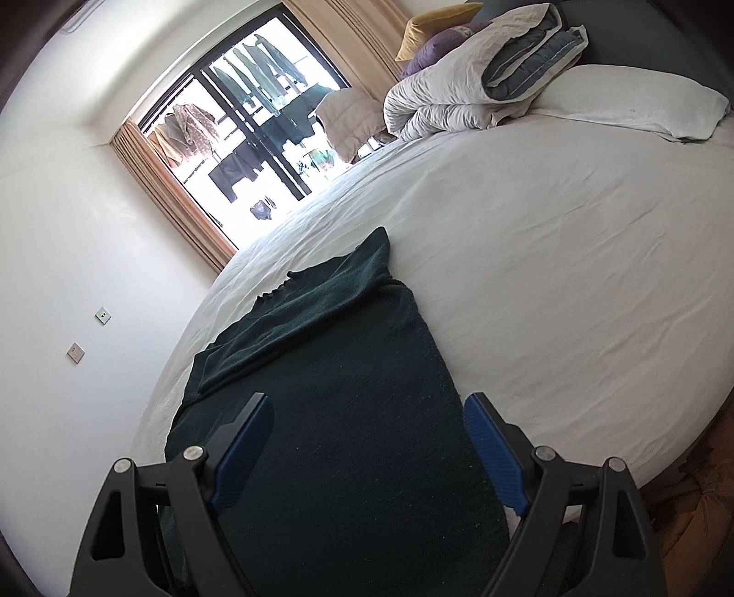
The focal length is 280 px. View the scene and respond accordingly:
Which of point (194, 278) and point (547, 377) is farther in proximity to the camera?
point (194, 278)

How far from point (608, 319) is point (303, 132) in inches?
127.91

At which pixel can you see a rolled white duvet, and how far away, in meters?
[458, 92], 0.681 meters

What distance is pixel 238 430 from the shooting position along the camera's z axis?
0.083 meters

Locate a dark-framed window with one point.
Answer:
[257, 137]

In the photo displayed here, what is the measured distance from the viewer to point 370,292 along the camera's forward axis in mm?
332

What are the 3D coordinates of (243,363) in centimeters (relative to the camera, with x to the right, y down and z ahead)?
(-17.4, 6.1, 37.5)

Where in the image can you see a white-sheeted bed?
[550,256]

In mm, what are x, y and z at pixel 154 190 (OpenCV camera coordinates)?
(-2068, -1282, 1982)

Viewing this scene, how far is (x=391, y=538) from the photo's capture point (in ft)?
0.431

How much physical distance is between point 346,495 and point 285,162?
3070 mm

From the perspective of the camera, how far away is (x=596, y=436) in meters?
0.112

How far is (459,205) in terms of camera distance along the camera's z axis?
16.19 inches

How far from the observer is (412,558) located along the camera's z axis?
0.116 m

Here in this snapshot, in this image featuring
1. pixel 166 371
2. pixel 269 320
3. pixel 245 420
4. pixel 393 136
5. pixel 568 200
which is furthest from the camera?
pixel 393 136

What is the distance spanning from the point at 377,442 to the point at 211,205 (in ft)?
11.491

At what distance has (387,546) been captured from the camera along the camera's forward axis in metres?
0.129

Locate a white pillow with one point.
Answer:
[632,96]

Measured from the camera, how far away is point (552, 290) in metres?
0.201

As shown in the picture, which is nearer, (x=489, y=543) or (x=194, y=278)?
(x=489, y=543)

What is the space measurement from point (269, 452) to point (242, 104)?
329.0 cm
